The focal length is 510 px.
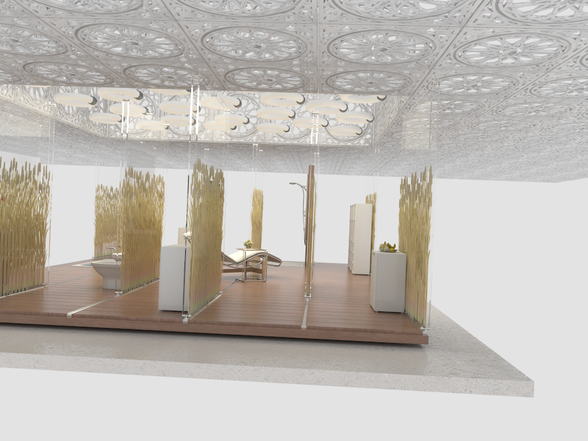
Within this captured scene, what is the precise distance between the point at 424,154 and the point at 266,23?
2.17m

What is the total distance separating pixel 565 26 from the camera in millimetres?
4216

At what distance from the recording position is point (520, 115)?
7.65 m

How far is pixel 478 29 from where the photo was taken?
4.39m

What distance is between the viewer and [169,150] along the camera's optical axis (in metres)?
13.7

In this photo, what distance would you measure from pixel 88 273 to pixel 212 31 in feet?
18.9

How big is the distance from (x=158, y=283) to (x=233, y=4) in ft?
14.1

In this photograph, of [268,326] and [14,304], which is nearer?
[268,326]

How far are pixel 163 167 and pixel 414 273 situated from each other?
15.1ft

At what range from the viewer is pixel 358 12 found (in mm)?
4126

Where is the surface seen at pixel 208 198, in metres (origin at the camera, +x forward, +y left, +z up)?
(6.05, 1.01, 0.26)

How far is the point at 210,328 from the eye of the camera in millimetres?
5296

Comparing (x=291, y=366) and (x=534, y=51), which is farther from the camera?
(x=534, y=51)

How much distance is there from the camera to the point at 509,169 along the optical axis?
14.9 metres

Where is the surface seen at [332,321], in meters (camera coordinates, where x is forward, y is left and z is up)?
(5.56, -0.42, -1.11)

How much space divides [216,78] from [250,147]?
620cm

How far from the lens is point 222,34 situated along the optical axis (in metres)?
4.73

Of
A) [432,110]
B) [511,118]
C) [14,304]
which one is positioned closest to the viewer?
[432,110]

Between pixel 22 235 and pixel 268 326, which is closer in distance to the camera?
pixel 268 326

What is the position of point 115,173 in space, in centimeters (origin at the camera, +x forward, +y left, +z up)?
(1260, 441, 117)

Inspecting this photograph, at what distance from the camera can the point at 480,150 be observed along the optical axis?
11377 millimetres

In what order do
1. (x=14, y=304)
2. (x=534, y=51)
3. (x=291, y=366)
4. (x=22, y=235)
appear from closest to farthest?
(x=291, y=366) → (x=534, y=51) → (x=14, y=304) → (x=22, y=235)

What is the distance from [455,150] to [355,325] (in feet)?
24.1
